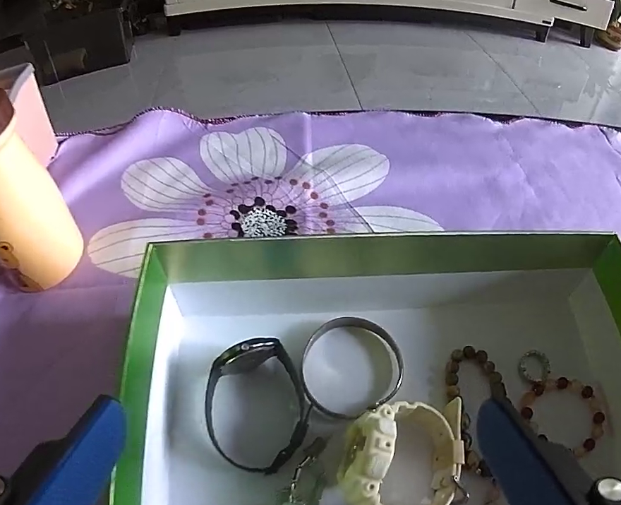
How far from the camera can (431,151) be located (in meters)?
0.38

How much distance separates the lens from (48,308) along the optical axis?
0.27 meters

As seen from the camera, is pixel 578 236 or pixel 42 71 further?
pixel 42 71

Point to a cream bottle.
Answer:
(8, 201)

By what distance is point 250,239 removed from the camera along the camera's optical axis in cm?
21.1

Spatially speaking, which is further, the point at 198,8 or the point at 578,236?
the point at 198,8

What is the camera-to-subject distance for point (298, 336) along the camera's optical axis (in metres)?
0.26

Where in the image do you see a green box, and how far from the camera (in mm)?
(371, 244), 218 mm

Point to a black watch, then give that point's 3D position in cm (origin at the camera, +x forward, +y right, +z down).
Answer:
(255, 402), at (23.1, -3.1, 8.4)

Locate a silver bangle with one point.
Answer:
(351, 367)

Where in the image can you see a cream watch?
(403,462)

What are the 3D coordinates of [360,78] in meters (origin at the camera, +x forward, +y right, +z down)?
(1.328, 0.163, -0.568)

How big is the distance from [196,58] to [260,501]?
5.001 feet

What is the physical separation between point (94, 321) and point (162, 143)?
18.7 cm

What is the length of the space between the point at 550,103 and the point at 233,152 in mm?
1421

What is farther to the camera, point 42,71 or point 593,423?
point 42,71

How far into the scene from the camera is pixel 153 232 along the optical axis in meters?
0.31

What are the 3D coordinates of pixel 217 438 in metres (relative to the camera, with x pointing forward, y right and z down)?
(0.217, -0.050, 0.101)

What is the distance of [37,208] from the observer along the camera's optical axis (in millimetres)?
242

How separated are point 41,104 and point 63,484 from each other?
385mm

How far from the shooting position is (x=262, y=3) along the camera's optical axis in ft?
4.86

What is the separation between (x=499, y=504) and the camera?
19.1cm
